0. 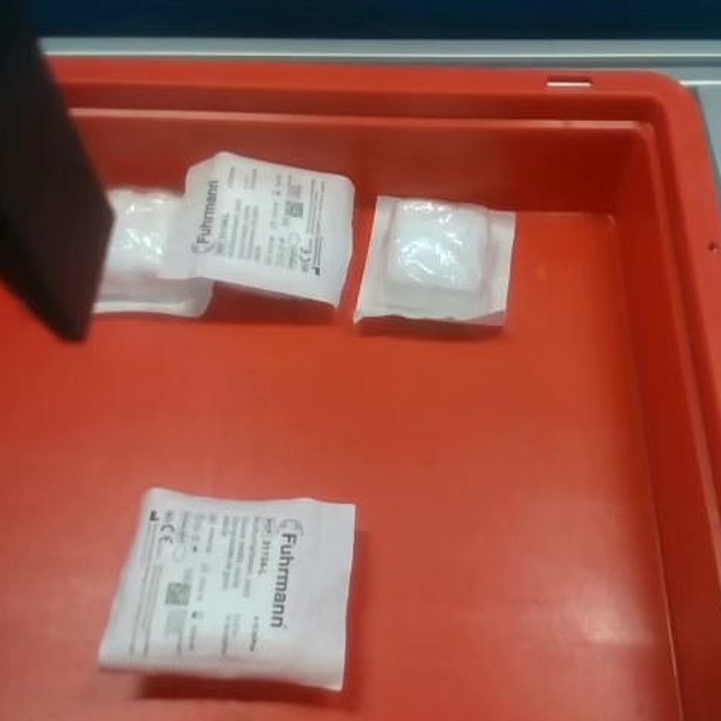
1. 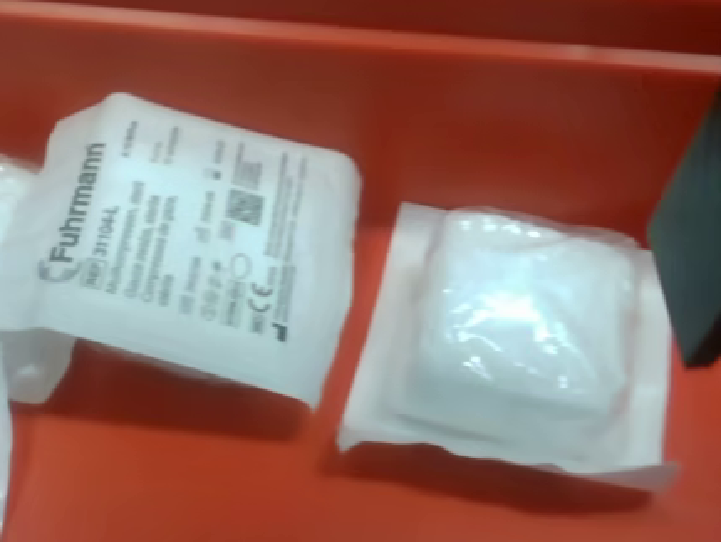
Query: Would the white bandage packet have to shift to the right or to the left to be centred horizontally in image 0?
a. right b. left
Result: a
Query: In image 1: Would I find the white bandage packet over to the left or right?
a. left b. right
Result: b
